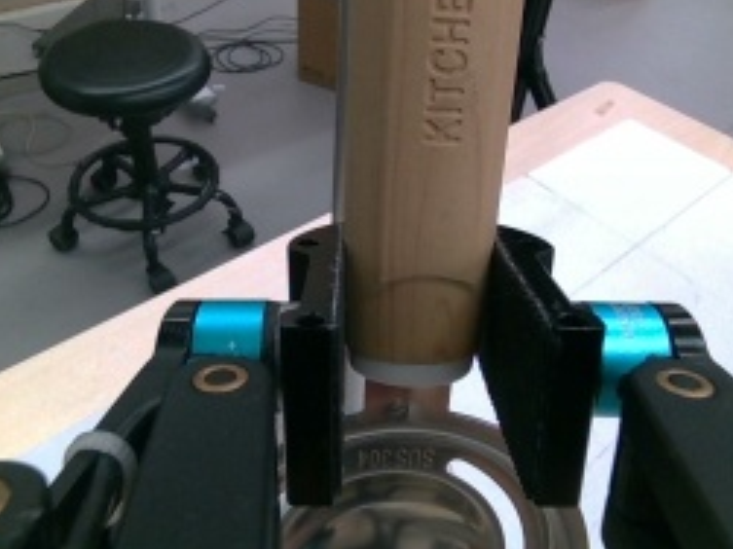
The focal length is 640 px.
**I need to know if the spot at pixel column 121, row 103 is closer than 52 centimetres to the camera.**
No

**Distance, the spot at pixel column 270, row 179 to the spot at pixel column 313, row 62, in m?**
0.498

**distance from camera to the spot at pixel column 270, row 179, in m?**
1.624

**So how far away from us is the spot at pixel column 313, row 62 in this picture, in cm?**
190.6

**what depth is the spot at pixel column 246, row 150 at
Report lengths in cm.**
170.0

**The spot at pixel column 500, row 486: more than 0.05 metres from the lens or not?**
Yes

